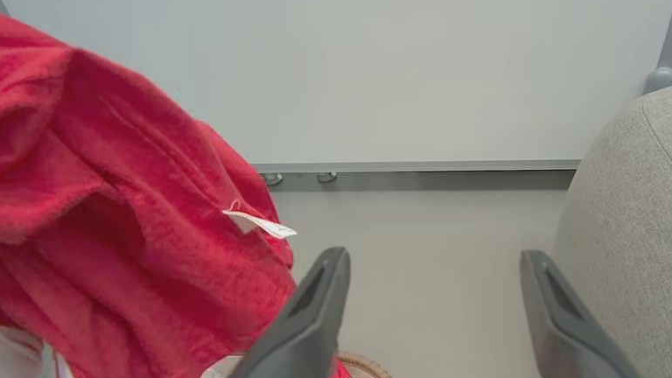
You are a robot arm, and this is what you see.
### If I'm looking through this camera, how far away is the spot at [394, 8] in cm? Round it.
Approx. 59 cm.

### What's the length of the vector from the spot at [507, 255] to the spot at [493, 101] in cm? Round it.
Approx. 24 cm.

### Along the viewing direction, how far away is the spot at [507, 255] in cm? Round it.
Approx. 63 cm.

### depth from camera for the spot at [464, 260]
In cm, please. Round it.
Approx. 64 cm.

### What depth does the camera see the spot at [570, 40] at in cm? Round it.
Approx. 56 cm.

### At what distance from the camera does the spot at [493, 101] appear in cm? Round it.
Approx. 64 cm.

